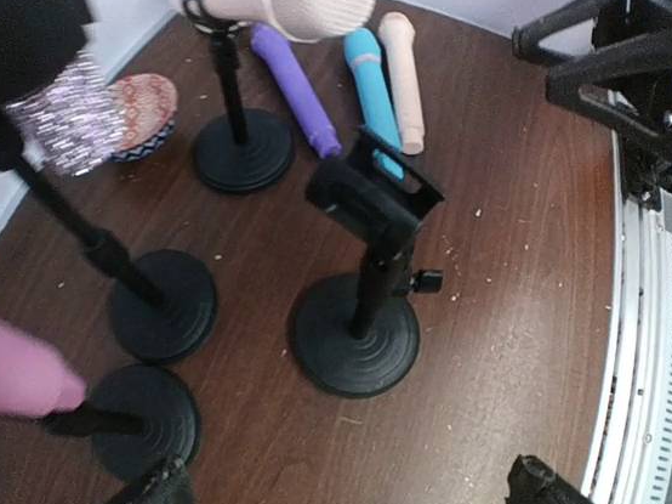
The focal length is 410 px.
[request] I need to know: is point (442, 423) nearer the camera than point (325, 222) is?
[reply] yes
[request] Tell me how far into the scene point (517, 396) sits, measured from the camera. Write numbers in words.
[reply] thirty-four centimetres
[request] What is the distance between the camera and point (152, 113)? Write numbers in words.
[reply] forty-four centimetres
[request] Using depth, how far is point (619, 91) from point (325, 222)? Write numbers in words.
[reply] twenty-nine centimetres
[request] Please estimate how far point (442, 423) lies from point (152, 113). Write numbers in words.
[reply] forty-six centimetres
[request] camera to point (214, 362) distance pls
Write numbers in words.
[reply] thirty-four centimetres
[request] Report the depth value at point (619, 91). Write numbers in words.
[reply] nineteen centimetres
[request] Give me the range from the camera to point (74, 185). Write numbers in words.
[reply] forty-two centimetres
